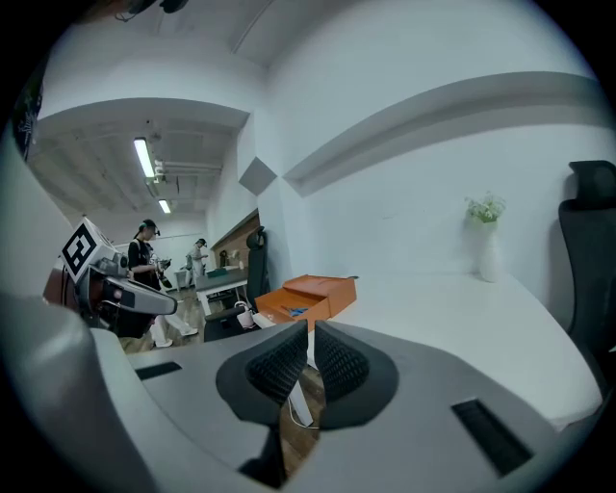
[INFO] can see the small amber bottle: false
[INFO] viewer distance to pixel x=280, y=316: 43.0 cm
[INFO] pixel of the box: x=306, y=297
